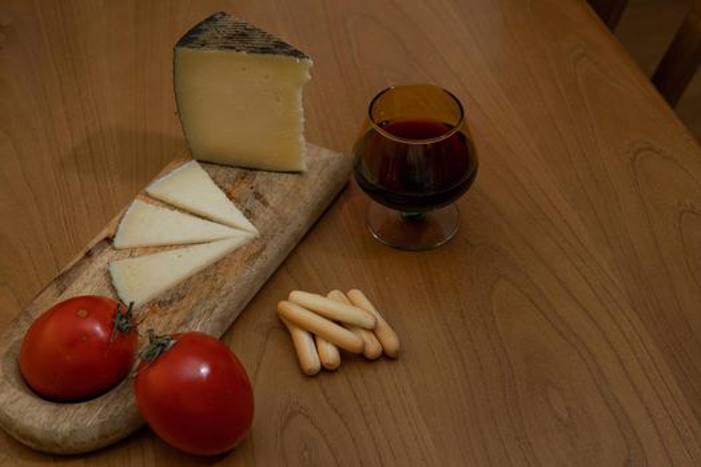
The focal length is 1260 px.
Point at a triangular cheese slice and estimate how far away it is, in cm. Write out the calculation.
Pixel: (166, 268)
Edges: (115, 287), (253, 236)
Apparent size = √((253 - 115)² + (287 - 236)²) = 147 px
Physical size ≈ 9.5 cm
Depth = focal length × physical size / apparent size = 1260 × 9.5 / 147 = 81.4 cm
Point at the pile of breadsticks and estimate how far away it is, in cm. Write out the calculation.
Pixel: (335, 328)
Edges: (278, 315), (398, 339)
Apparent size = √((398 - 278)² + (339 - 315)²) = 122 px
Physical size ≈ 7.7 cm
Depth = focal length × physical size / apparent size = 1260 × 7.7 / 122 = 79.5 cm
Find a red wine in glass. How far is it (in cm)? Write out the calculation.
Pixel: (414, 164)
Edges: (411, 248), (415, 84)
Apparent size = √((415 - 411)² + (248 - 84)²) = 164 px
Physical size ≈ 10.8 cm
Depth = focal length × physical size / apparent size = 1260 × 10.8 / 164 = 83.0 cm
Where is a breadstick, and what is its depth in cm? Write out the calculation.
Pixel: (334, 310)
Edges: (290, 294), (374, 323)
Apparent size = √((374 - 290)² + (323 - 294)²) = 89 px
Physical size ≈ 5.6 cm
Depth = focal length × physical size / apparent size = 1260 × 5.6 / 89 = 79.3 cm
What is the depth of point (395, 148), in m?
0.805
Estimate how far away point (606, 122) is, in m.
0.958
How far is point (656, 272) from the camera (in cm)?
84.0
